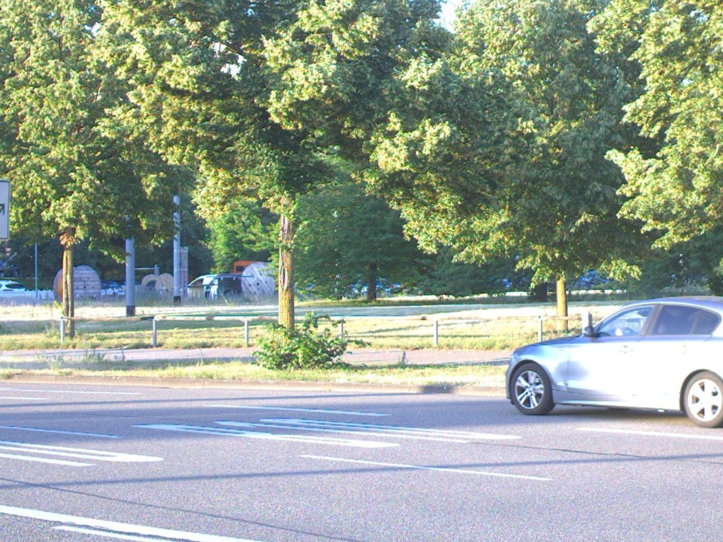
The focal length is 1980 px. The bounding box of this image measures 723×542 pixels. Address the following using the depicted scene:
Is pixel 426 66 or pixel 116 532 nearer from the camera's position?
pixel 116 532

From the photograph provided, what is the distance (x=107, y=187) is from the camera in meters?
44.5

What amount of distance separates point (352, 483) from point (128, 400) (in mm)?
12125

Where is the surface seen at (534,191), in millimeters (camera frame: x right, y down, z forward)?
(3350, -1528, 38405)

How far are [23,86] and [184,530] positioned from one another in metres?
35.8

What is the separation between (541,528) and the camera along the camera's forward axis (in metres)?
12.4

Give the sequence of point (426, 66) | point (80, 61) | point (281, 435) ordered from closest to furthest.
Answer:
point (281, 435), point (426, 66), point (80, 61)

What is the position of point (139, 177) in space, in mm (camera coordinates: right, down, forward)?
(-5148, -2159, 46259)

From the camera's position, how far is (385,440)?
1947 cm

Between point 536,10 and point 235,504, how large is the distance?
26495 millimetres

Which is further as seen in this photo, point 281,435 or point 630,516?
point 281,435

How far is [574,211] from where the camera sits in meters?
38.7

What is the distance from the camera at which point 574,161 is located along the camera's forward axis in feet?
130

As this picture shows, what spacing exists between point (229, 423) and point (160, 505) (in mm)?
8191

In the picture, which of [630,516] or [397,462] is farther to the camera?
[397,462]

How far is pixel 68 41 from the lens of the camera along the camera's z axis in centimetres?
4403

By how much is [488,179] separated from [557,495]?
1943cm

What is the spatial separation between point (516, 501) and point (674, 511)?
3.89 feet

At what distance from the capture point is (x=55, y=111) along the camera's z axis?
43590 mm

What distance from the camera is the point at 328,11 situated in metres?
32.1

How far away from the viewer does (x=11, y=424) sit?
21710 mm

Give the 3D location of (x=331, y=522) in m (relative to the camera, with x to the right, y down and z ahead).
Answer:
(-0.19, 1.59, 12.59)

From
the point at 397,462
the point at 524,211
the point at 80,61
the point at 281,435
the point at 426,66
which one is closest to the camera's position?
the point at 397,462
